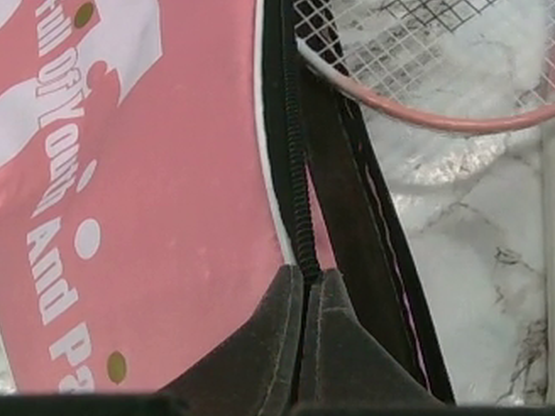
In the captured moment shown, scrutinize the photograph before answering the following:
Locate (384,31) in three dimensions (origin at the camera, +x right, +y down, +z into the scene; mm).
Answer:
(61, -100, 368)

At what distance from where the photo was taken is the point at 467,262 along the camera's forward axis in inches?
13.33

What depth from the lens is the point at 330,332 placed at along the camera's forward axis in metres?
0.104

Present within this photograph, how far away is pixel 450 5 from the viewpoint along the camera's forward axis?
1.225 feet

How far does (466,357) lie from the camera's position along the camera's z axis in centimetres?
32.7

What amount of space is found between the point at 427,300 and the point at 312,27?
0.155m

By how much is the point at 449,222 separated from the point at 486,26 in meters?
0.120

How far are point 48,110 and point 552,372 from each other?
266 millimetres

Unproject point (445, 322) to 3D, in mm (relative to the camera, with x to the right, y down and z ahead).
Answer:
(86, 58, 331)

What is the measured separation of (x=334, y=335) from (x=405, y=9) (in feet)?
1.008

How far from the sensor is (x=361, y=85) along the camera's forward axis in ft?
1.131

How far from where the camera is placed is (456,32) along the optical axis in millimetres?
369

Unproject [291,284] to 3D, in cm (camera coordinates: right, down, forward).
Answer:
(0.3, 1.5, 13.2)

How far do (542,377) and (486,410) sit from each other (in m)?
0.327

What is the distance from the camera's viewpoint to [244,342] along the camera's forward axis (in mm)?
101

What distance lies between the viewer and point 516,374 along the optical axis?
1.069ft

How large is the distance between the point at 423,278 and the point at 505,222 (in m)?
0.055

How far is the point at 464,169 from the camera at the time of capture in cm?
35.0
